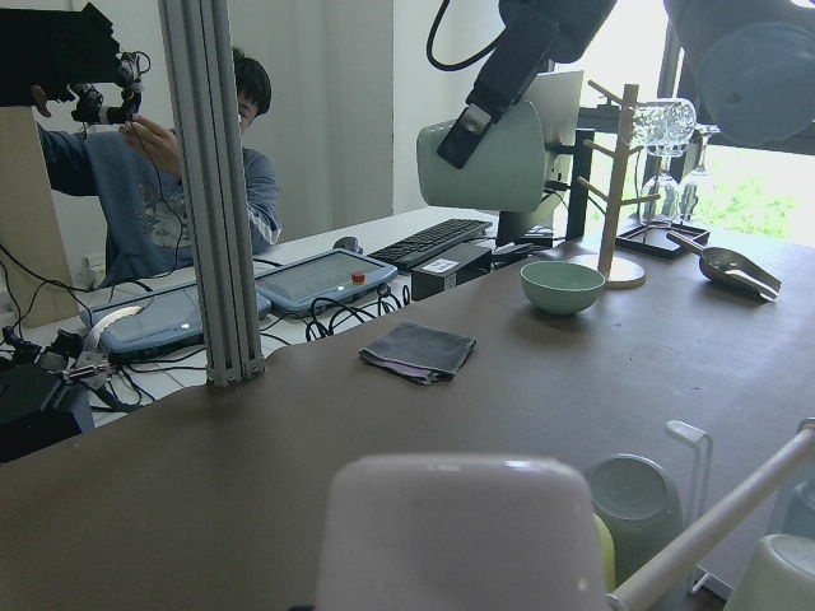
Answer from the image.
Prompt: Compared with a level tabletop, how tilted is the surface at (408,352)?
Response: 1°.

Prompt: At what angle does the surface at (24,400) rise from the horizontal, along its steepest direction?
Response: 0°.

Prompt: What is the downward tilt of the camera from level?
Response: 24°.

